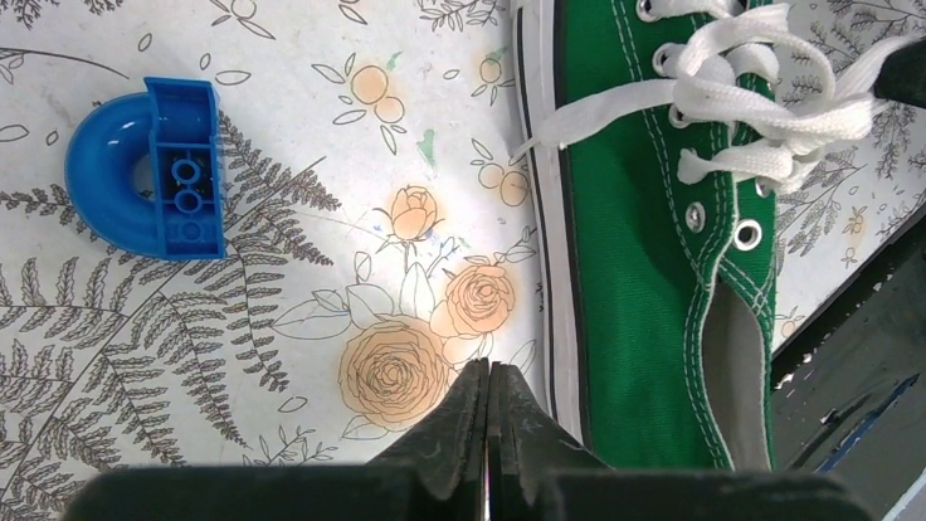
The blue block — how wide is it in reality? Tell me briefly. Around 4.1cm, I'd say.
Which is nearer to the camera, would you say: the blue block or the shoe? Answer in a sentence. The blue block is closest.
